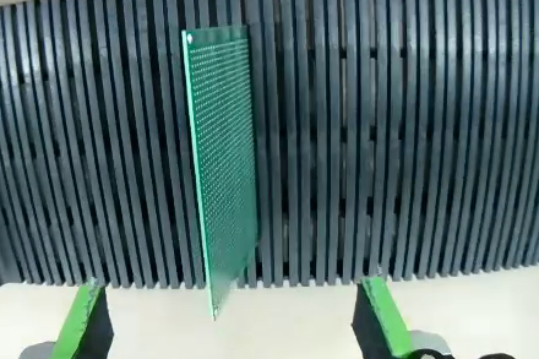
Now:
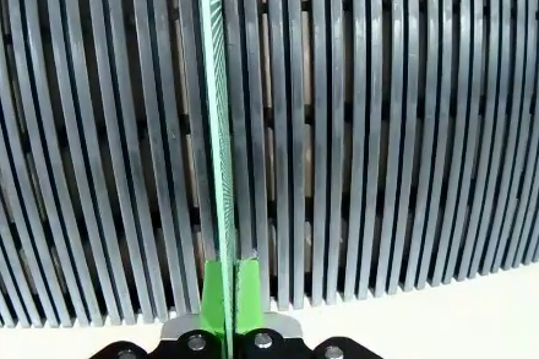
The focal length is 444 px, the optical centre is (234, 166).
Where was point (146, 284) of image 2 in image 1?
[188, 257]
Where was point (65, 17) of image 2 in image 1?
[139, 58]
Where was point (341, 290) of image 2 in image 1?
[340, 275]
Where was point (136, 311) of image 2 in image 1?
[179, 280]
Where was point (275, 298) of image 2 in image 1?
[287, 277]
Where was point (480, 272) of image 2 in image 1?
[462, 271]
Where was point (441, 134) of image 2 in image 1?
[420, 153]
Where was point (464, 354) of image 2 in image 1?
[457, 350]
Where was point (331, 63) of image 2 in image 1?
[330, 97]
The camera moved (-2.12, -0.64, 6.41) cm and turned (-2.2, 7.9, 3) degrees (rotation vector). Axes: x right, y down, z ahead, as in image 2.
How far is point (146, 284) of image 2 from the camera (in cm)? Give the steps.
In image 1: (188, 257)
Lens distortion: small
Without the rotation = (188, 257) rotated by (2.2, -7.9, -3) degrees = (130, 245)
Disparity in y = 245 - 284 = -39 px
Pixels from centre = 245 - 166 = 79 px
Depth = (focal length · move down - pixels from centre · move ahead) / disparity = (444 · (-0.64) - 79 · 6.41) / (-39) = (-284.16 - 506.39) / (-39) = -790.55 / (-39) = 20.3 cm
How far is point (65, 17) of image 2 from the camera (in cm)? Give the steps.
In image 1: (139, 58)
Lens distortion: too large to triangulate
Depth ≈ 15.2 cm
